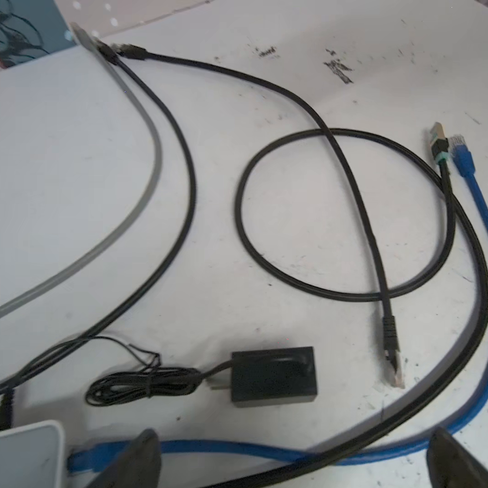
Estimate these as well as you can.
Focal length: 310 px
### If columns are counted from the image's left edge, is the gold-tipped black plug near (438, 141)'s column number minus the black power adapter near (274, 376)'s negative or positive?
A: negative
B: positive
B

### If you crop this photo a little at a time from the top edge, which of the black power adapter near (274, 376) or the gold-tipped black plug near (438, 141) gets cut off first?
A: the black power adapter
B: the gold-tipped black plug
B

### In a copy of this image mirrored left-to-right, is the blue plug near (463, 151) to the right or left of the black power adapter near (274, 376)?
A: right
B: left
B

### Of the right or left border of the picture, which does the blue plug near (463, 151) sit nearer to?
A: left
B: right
B

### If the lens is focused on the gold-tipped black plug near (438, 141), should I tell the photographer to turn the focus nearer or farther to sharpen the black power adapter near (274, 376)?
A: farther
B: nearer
B

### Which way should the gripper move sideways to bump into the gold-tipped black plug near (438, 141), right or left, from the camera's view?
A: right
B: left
A

